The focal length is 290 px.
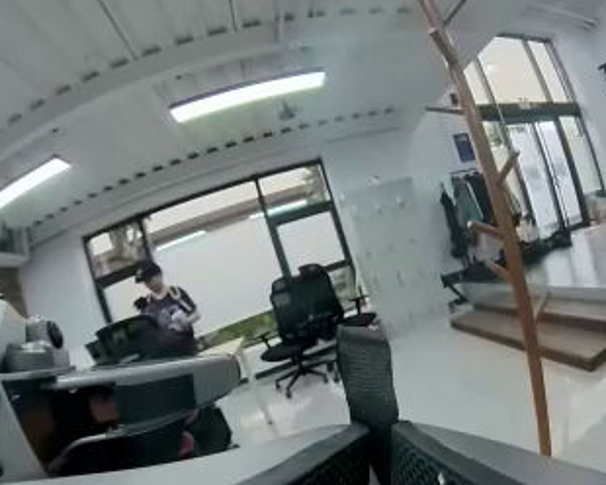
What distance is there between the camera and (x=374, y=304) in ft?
11.01

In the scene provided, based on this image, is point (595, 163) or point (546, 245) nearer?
point (546, 245)

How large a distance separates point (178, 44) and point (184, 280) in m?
2.87

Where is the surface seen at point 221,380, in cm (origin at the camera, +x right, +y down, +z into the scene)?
(-5.0, 7.9, 16.4)

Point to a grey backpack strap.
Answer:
(370,370)

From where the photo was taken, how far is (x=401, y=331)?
3329mm

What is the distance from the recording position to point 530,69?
4.50 m

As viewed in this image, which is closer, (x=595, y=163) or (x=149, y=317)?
(x=149, y=317)

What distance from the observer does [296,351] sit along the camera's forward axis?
2.85m

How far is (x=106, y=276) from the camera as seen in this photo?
3968 millimetres

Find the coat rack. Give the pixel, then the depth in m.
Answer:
(507, 239), 0.512 m

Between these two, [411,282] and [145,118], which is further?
[411,282]

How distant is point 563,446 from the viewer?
0.78 m

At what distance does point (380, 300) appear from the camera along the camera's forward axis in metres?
3.36

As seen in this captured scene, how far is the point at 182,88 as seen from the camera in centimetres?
246.5

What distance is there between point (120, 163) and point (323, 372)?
3230 mm

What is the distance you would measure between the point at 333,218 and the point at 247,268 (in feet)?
4.46

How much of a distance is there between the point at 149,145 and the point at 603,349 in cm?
436.9

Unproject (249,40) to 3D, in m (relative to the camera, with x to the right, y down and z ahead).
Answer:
(-0.434, -1.440, 1.987)
